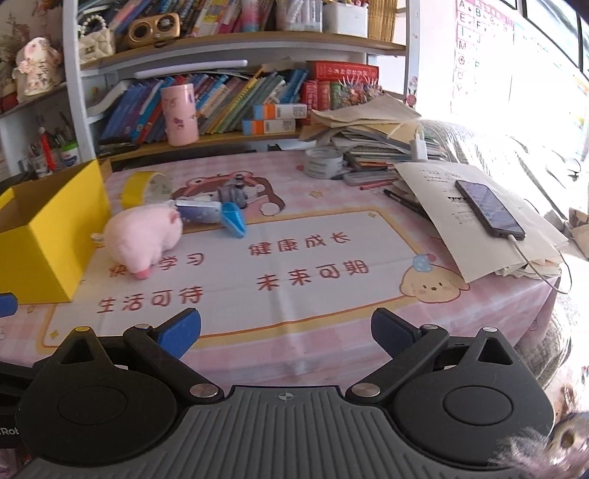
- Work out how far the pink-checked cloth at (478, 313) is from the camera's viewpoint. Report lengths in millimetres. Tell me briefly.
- It's about 257 mm away.
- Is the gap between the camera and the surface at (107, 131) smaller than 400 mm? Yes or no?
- no
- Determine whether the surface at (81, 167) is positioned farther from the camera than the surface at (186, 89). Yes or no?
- no
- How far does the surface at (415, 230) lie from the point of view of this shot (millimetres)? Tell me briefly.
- Depth: 389 mm.
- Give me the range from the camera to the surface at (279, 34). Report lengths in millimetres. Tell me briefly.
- Roughly 530 mm.
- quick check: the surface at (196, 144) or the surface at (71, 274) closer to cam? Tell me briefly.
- the surface at (71, 274)
